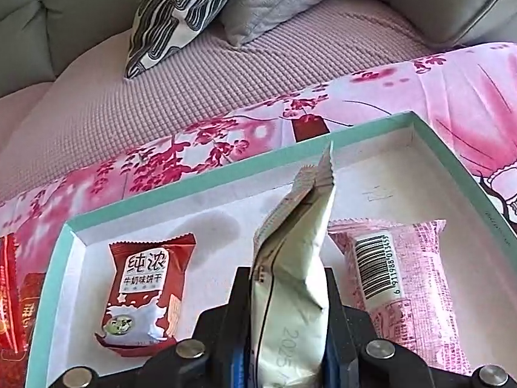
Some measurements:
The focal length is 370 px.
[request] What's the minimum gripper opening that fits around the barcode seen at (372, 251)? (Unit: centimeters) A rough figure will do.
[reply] My estimate is 2 centimeters.
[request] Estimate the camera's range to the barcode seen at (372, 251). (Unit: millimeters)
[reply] Roughly 173 millimeters from the viewpoint.
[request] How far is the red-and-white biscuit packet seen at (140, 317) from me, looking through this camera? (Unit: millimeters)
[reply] Its depth is about 189 millimeters.
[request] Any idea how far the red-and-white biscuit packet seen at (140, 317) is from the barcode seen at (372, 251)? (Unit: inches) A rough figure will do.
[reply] They're about 5 inches apart.
